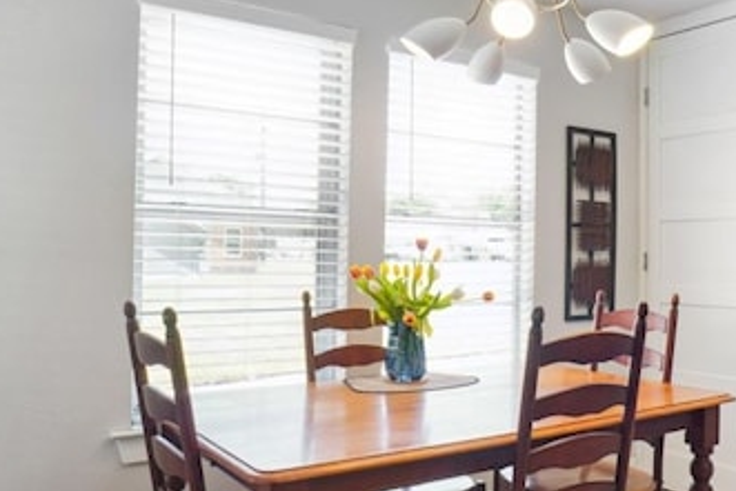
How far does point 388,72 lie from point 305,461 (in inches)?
80.1

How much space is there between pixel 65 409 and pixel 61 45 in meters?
1.18

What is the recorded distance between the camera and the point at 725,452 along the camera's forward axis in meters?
3.53

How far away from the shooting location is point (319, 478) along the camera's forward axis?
1.68m

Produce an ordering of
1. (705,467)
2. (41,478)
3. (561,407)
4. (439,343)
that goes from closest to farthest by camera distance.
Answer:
(561,407) < (705,467) < (41,478) < (439,343)

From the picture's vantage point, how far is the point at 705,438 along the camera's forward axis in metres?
2.25

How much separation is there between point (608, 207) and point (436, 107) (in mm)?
1138

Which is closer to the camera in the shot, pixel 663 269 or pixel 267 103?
pixel 267 103

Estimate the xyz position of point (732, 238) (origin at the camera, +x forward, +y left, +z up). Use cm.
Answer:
(356, -176, 4)

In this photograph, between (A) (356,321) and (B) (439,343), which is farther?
(B) (439,343)

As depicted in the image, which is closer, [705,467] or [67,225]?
[705,467]

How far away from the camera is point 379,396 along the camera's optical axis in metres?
2.40

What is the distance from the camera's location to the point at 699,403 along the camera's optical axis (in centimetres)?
220

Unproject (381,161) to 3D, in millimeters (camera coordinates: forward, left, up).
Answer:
(3299, -68, 347)

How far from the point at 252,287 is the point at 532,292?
1.38m

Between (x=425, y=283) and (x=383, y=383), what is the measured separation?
0.36 metres

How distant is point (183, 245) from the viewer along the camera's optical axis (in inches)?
116

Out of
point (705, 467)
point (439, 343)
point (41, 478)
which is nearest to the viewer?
point (705, 467)

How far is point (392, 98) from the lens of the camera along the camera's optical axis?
3.35 m

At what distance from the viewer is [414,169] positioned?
3.40 metres

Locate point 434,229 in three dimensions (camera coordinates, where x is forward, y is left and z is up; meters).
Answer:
(3.46, -0.30, 0.07)

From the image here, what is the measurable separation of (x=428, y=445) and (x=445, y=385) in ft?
2.52

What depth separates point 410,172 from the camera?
3.40 m
